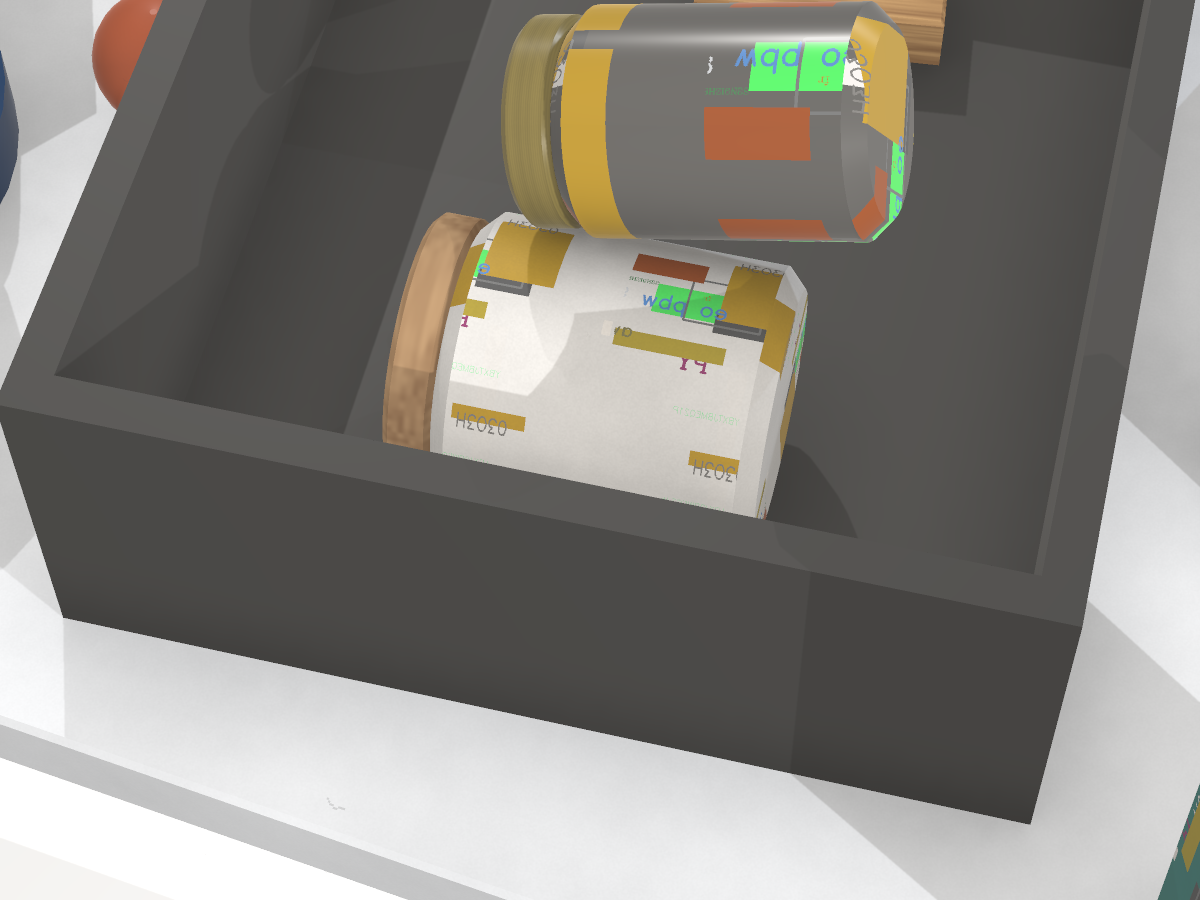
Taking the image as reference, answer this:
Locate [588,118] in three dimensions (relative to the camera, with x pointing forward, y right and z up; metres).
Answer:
(0.857, -0.003, 0.094)

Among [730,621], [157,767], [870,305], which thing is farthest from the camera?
[870,305]

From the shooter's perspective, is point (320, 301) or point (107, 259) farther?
point (320, 301)

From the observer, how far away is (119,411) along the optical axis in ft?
2.715

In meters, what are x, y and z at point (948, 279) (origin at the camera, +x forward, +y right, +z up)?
(0.992, 0.114, 0.056)

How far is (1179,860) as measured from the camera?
799 millimetres

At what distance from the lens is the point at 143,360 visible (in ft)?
3.003

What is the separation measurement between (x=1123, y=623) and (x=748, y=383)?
15.0cm

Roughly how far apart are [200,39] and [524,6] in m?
0.178

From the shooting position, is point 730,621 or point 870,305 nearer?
point 730,621

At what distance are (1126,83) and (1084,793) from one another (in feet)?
0.882

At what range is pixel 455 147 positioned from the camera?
40.28 inches

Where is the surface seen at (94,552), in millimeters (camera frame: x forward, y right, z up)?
(889, -148, -30)

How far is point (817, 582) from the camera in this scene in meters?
0.803

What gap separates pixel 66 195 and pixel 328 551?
0.224m

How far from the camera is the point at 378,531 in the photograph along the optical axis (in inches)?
32.96

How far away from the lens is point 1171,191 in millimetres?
1015

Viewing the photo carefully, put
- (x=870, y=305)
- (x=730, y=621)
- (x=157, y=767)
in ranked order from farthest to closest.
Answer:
(x=870, y=305)
(x=157, y=767)
(x=730, y=621)

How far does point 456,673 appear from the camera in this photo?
89.8cm

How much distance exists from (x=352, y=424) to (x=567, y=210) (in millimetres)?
123

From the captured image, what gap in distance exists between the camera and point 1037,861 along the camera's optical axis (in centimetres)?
88.5

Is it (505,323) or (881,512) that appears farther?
(881,512)

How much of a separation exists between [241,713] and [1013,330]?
278 mm
